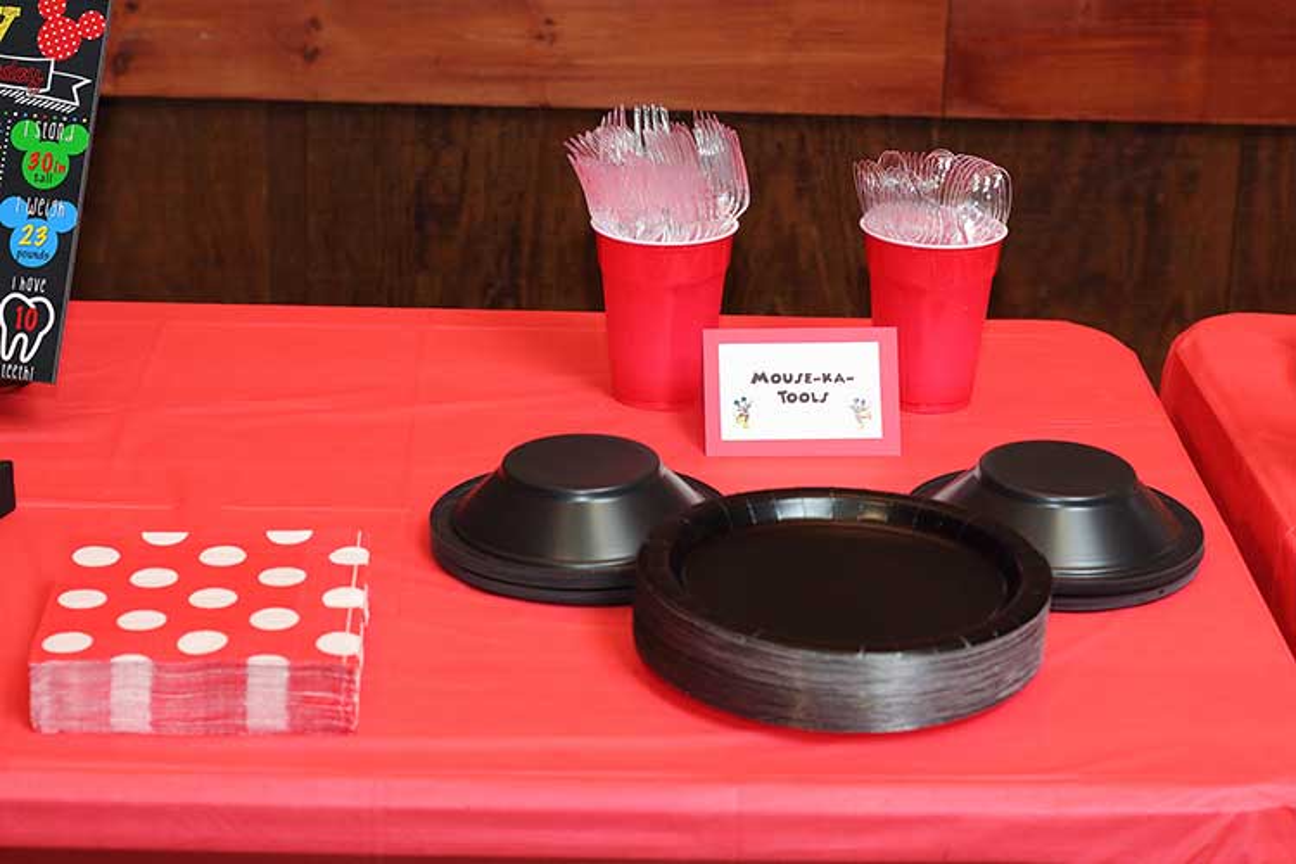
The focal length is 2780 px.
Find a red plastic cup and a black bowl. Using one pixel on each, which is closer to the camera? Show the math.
Red plastic cup: pixel (933, 315), depth ≈ 185.7 cm
Black bowl: pixel (1080, 520), depth ≈ 159.7 cm
Comparison: 159.7 < 185.7
Closer to the camera: black bowl
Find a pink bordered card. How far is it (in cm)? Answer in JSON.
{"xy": [802, 391], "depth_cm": 180.5}
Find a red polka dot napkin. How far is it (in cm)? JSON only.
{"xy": [206, 633], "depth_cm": 145.3}
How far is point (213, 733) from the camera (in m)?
1.434
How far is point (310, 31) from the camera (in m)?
2.680
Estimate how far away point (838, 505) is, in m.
1.605
